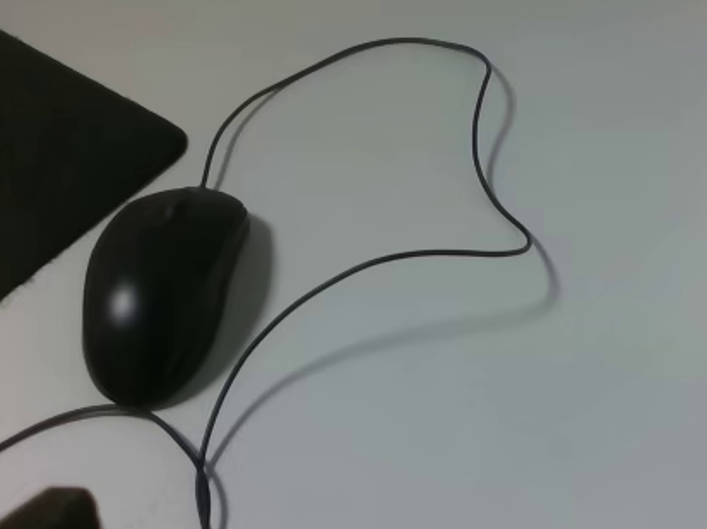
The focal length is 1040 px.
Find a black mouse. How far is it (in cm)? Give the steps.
Location: (163, 259)
Endpoints: (88, 272), (222, 314)
Size in the image = sqrt((222 - 88)**2 + (314 - 272)**2) = 140 px
Physical size ~ 5.8 cm
Depth = focal length * physical size / size in the image = 1040 * 5.8 / 140 = 43.1 cm
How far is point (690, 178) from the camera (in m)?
0.510
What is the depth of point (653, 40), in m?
0.581
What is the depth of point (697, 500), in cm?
39.9
